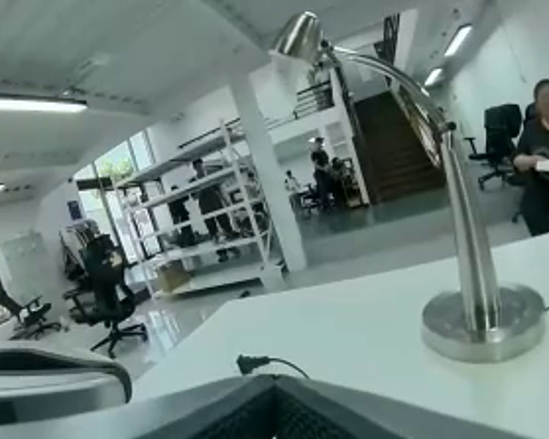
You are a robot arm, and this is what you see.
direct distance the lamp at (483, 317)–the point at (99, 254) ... 314 cm.
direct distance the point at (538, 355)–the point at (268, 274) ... 299 cm.
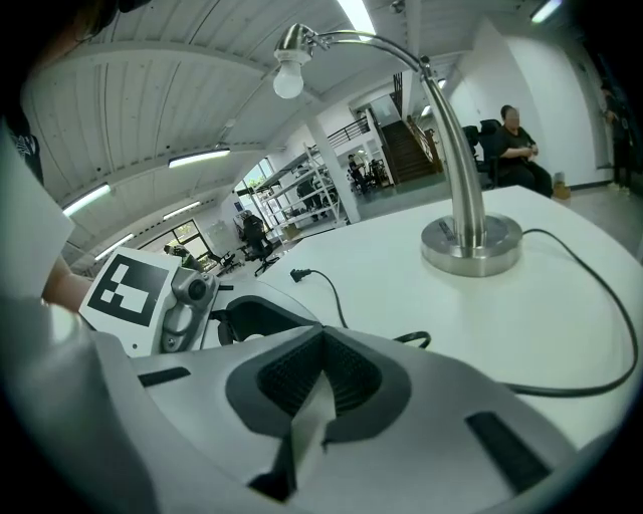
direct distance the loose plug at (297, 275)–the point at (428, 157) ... 534 cm.
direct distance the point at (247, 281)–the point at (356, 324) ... 13 cm.
